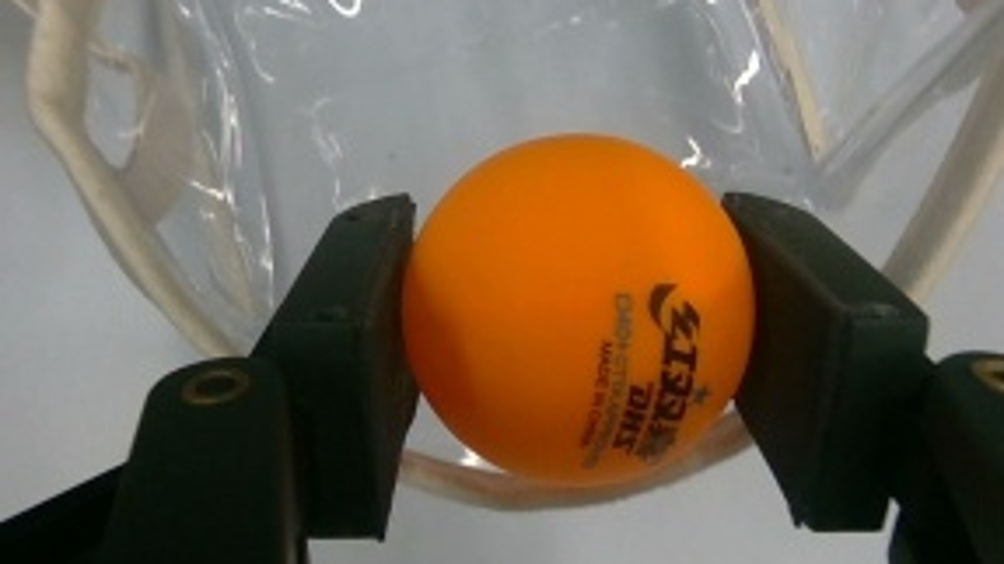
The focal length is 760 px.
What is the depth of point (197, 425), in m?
0.068
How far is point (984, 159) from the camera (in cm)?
10.3
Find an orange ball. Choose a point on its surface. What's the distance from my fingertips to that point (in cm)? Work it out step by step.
Where the fingertips would meet: at (573, 317), depth ≈ 11.2 cm
Orange ball: at (578, 303), depth ≈ 8.4 cm
Ahead = object depth − fingertip depth = 8.4 − 11.2 = -2.8 cm
Right of the fingertips ≈ -0.2 cm
Down from the fingertips ≈ -0.3 cm
Distance = √(ahead² + right² + down²) = √((-2.8)² + (-0.2)² + (-0.3)²) = 2.8 cm
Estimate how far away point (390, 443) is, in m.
0.085
